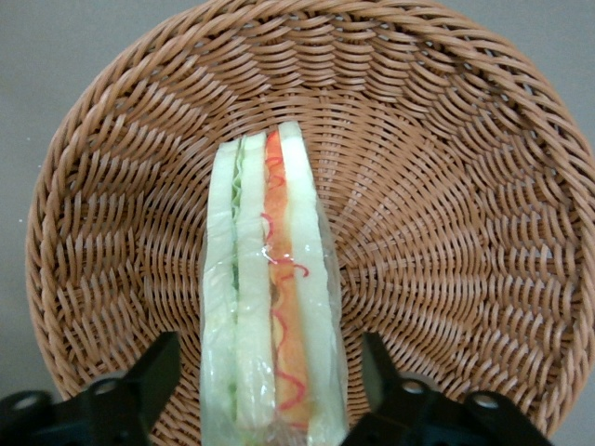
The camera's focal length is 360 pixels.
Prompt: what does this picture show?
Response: a wrapped sandwich lying in a round wicker basket, with a gripper's black fingers at the bottom edge.

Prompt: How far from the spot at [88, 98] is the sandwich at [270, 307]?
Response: About 5.1 inches.

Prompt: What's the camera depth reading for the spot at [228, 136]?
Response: The depth is 8.2 inches.

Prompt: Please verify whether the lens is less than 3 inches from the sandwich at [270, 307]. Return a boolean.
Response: False

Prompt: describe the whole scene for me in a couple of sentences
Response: a round, woven brown basket sits on a plain grey surface, seen from above. inside it is a layered white-bread sandwich in clear plastic, with green and orange fillings and red squiggles along the front. two black gripper fingers reach in from the bottom corners.

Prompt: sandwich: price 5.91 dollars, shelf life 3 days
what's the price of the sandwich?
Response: 5.91 dollars

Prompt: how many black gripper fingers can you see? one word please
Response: two

